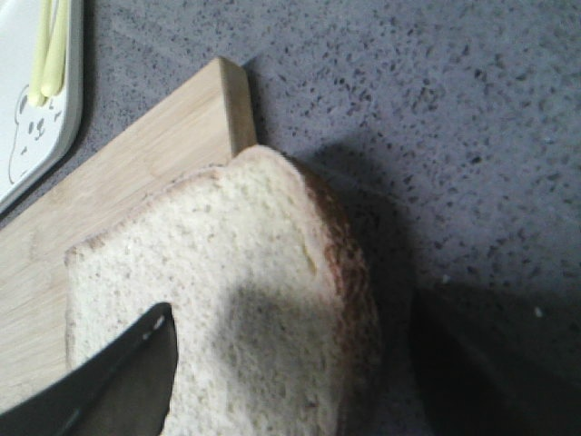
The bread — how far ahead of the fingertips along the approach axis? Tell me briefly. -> 2.2cm more.
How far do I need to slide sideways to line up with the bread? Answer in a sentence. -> It's 1.4cm left.
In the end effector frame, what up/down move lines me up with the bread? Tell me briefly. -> Should be 1.2cm up.
